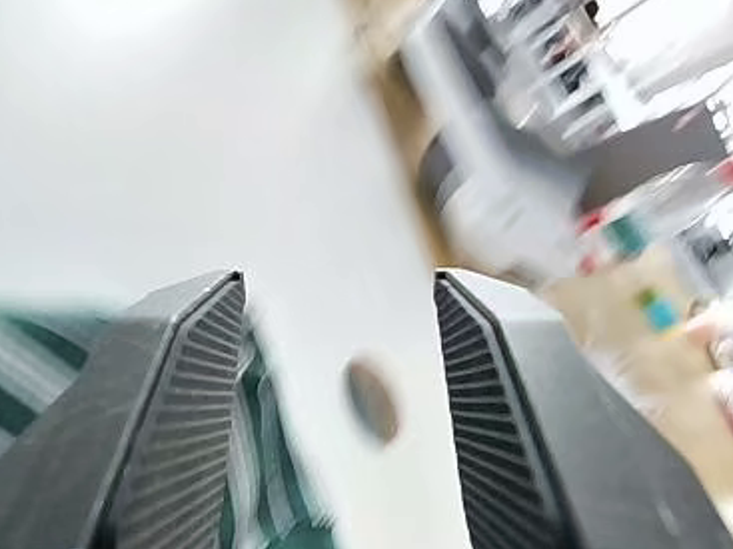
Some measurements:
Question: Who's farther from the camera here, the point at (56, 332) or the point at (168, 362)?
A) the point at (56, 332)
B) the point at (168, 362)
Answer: A

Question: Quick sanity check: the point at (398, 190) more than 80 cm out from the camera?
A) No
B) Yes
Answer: A

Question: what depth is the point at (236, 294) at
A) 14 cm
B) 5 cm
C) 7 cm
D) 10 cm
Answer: D

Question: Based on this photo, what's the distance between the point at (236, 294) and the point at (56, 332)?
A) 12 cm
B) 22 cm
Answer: A

